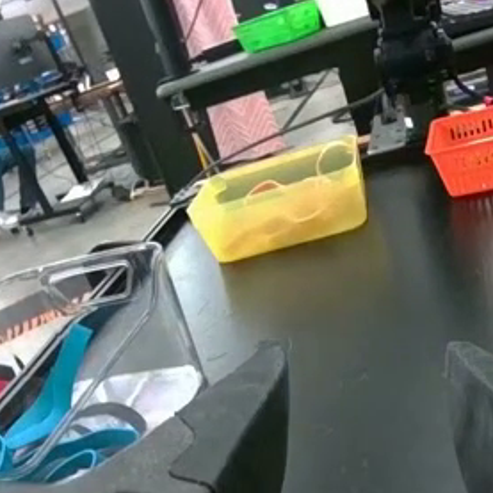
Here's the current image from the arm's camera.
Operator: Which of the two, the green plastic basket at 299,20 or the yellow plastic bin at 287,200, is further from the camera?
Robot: The green plastic basket.
